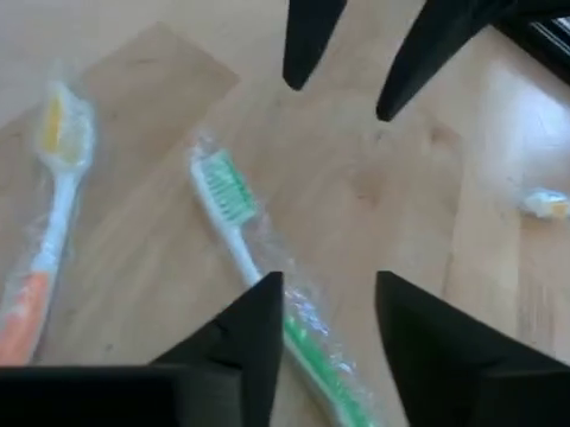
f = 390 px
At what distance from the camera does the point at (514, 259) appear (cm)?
21.5 cm.
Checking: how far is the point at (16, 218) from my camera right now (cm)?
12.3 cm.
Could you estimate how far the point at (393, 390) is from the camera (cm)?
14.6 cm.
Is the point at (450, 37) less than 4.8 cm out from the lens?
No.
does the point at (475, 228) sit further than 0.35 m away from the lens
No.
